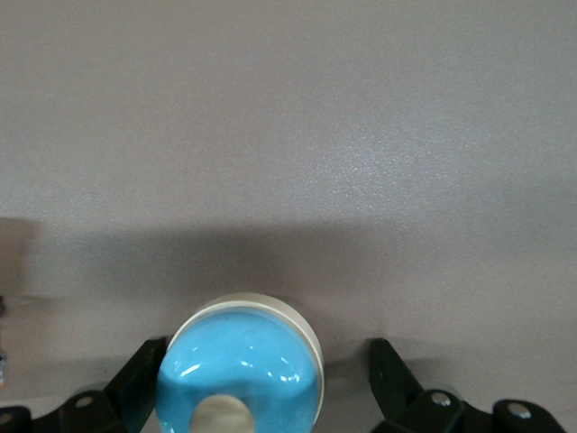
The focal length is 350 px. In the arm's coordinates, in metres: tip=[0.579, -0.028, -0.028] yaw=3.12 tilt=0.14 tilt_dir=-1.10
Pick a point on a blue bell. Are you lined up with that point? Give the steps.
Blue bell: at (238, 369)
Spot straight below the gripper: (267, 345)
Offset right in the image ≈ -0.004 m
Offset up in the image ≈ 0.009 m (measured parallel to the ground, though from here the point appears below the landing spot)
Image right, in the arm's axes = (cos(yaw), sin(yaw)) = (cos(3.12), sin(3.12)) = (-1.000, 0.022)
Image up, in the arm's axes = (-sin(yaw), cos(yaw)) = (-0.022, -1.000)
Move = offset right · image right + offset up · image up = -0.004 · (-1.000, 0.022) + 0.009 · (-0.022, -1.000) = (0.004, -0.009) m
New position = tip + move = (0.579, -0.028) + (0.004, -0.009) = (0.583, -0.037) m
Distance to move = √(0.004² + (-0.009)²) = 0.010 m
Lined up (within 0.02 m)? 0.010 < 0.02, so yes
